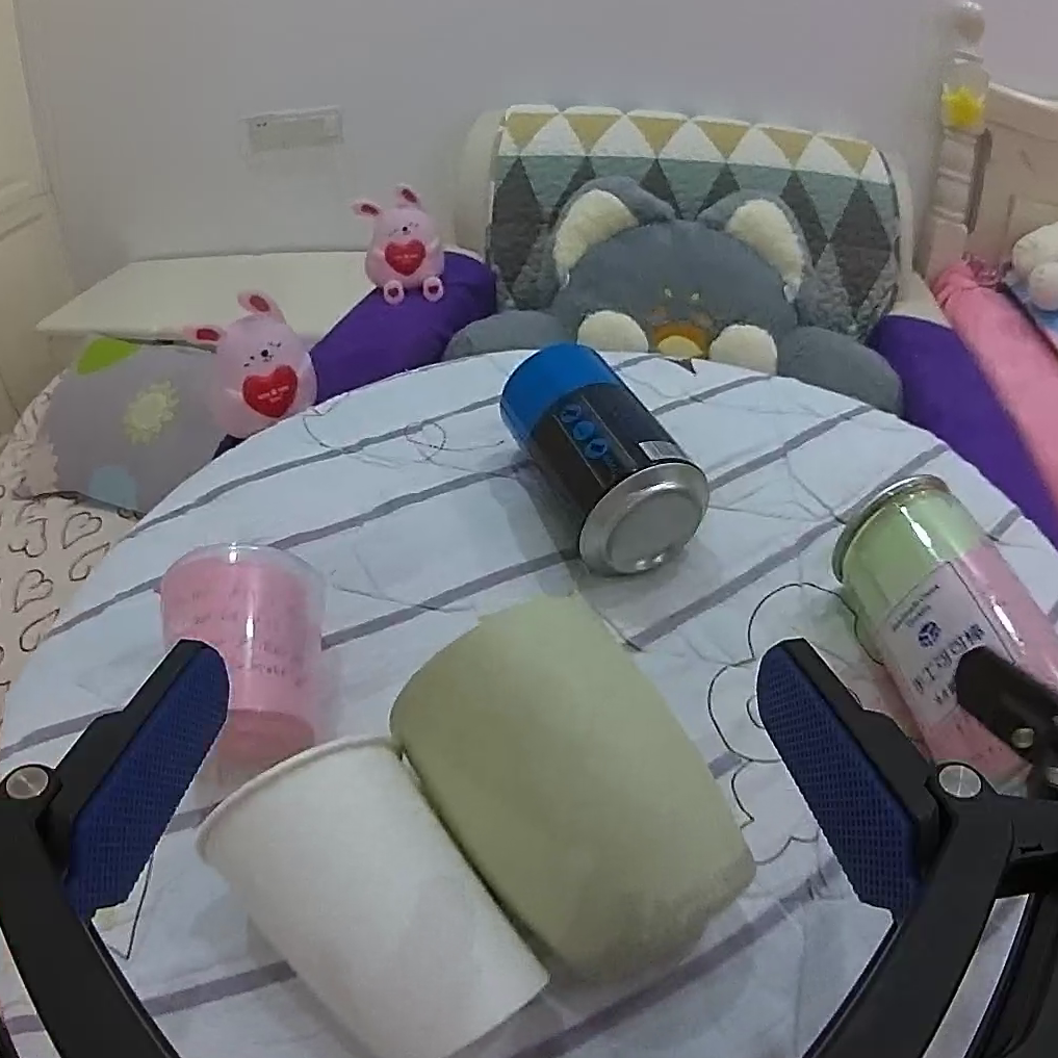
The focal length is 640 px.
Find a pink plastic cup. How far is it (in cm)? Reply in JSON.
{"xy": [251, 649], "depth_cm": 20.2}
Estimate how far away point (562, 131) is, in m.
0.946
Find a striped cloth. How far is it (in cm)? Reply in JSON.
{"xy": [764, 454], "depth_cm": 34.2}
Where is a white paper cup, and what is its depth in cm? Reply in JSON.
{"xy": [372, 893], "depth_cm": 12.9}
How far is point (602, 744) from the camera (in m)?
0.155
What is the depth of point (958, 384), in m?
0.634
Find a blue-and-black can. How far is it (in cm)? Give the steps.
Location: (601, 457)
Edges: (549, 486), (661, 423)
Size in pixels = √((661 - 549)² + (486 - 423)²) = 129 px
Physical size ≈ 5.7 cm
Depth = focal length · physical size / size in pixels = 640 · 5.7 / 129 = 28.3 cm
